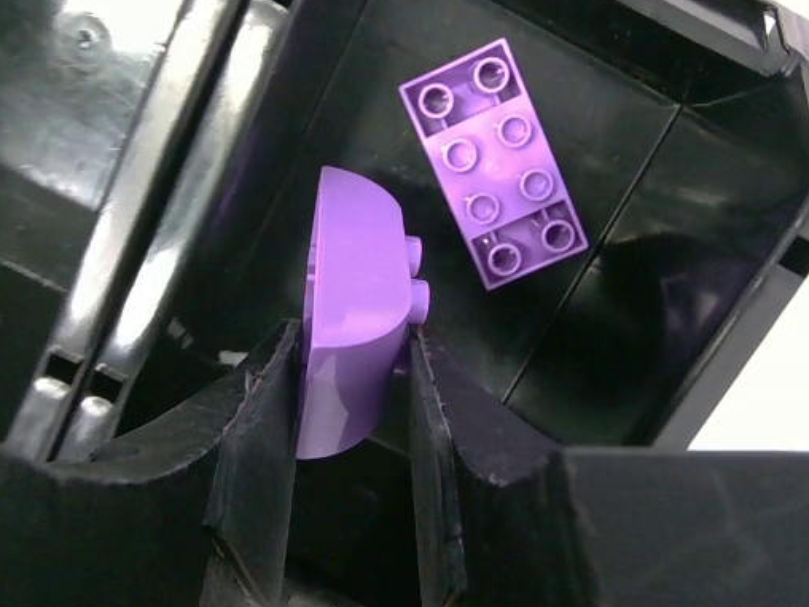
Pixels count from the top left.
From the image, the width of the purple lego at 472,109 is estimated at 31 millimetres.
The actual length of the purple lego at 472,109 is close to 63 millimetres.
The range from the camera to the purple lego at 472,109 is 172 millimetres.
